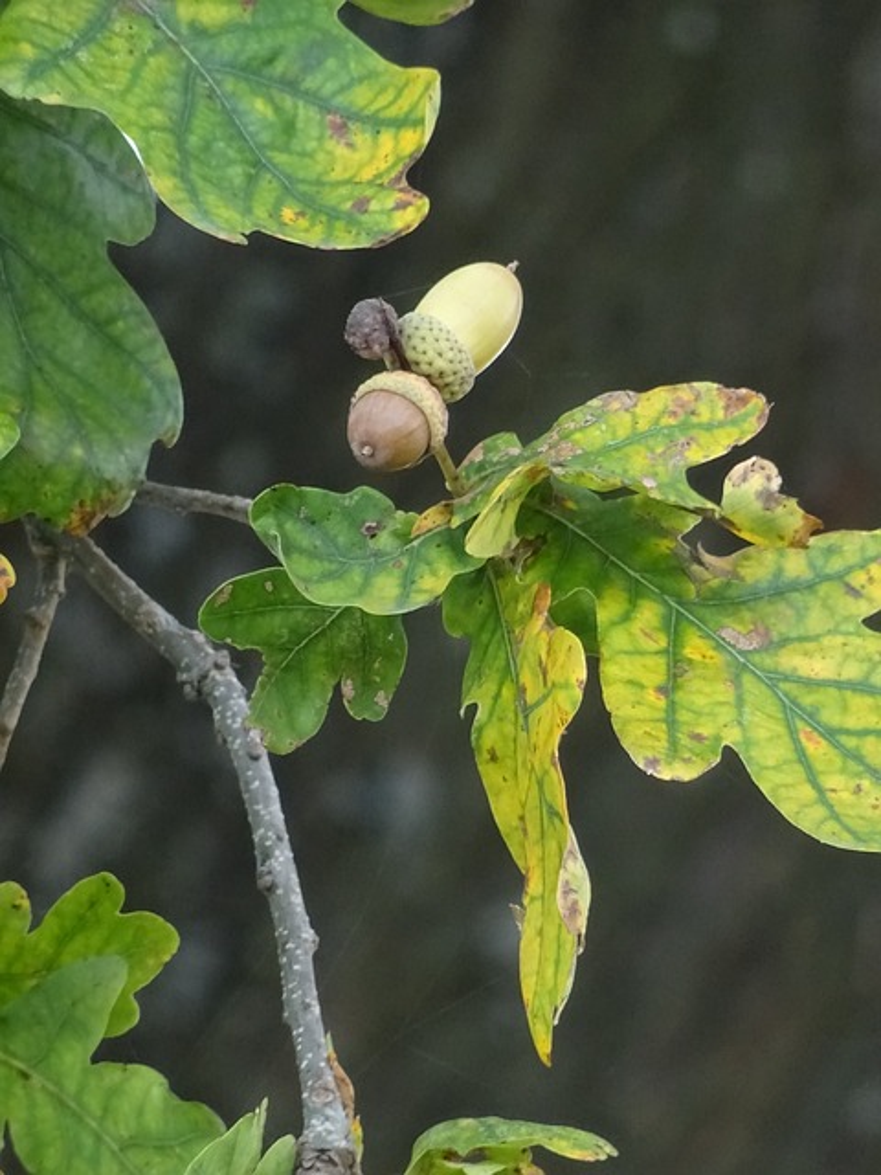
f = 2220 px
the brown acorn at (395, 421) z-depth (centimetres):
44.9
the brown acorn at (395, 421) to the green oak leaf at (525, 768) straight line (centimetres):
7.5
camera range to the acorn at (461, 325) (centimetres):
47.2
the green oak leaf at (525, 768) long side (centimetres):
9.8
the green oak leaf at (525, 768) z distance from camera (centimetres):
44.3
